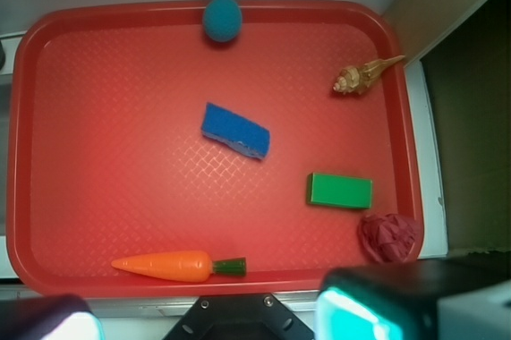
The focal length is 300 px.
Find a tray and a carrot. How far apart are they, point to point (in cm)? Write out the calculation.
Tray: pixel (76, 168), depth: about 28.0 cm
Carrot: pixel (174, 266), depth: about 26.0 cm
Gap across the image: about 13.2 cm
Depth gap = 28.0 - 26.0 = 2.0 cm
Straight-line distance = sqrt(gap across the image^2 + depth gap^2) = sqrt(13.2^2 + 2.0^2) = 13.4 cm
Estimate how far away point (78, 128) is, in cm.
28.3
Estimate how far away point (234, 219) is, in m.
0.281
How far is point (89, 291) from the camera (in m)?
0.264
